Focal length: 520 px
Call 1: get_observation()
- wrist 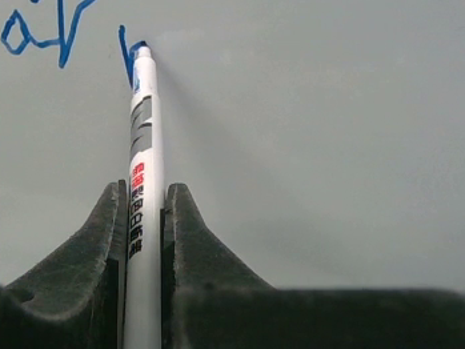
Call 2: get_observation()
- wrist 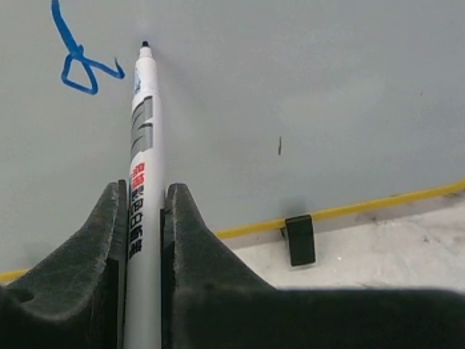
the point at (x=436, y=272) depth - 28 centimeters
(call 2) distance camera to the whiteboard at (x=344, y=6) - 20 centimeters
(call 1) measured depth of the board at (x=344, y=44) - 16 centimeters
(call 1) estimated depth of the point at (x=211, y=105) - 19 centimeters
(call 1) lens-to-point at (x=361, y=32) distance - 16 centimeters
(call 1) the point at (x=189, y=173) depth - 21 centimeters
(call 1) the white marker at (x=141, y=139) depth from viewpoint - 15 centimeters
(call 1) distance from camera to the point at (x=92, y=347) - 7 centimeters
